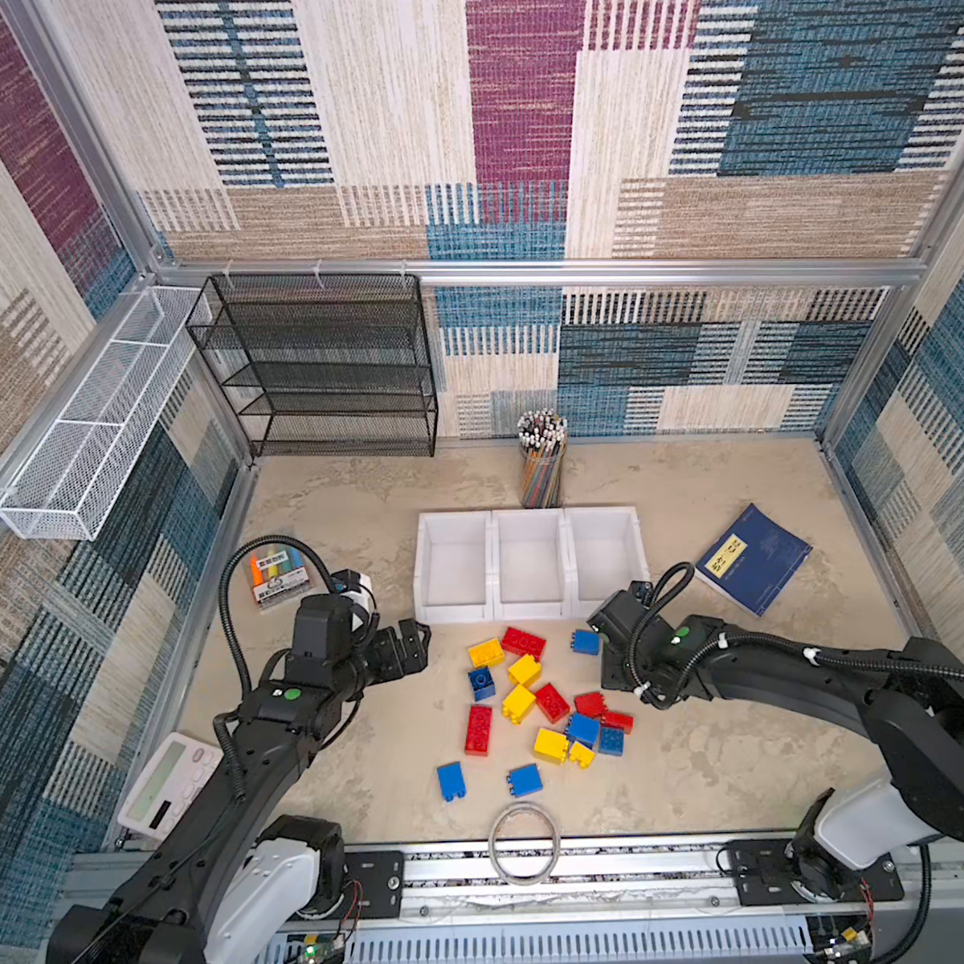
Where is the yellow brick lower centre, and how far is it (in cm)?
(520, 700), 87.1 cm
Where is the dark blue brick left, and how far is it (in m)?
(482, 680), 0.875 m
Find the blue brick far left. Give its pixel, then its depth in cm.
(451, 780), 81.8 cm
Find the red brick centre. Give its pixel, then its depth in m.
(548, 700), 0.884 m
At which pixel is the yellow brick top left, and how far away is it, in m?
(489, 655), 0.932 m
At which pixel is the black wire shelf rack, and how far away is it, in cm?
(311, 365), 112.2 cm
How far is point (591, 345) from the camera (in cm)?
110.1
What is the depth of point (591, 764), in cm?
83.3
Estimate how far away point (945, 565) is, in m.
0.95
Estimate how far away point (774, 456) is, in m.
1.21
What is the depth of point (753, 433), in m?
1.26
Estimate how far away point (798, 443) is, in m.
1.24
